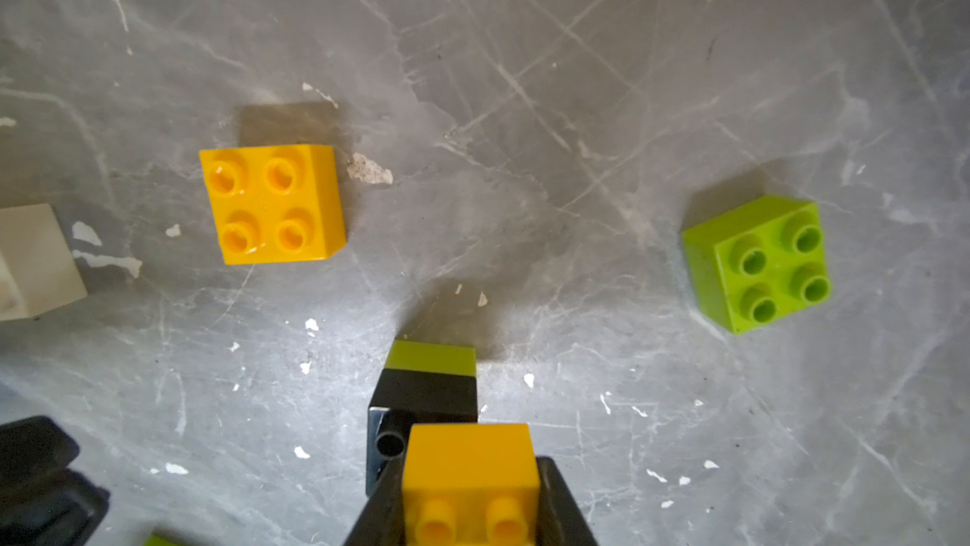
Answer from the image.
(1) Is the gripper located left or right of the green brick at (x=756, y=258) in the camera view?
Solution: left
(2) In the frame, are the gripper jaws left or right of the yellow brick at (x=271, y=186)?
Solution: right
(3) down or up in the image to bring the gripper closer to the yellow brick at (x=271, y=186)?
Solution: up
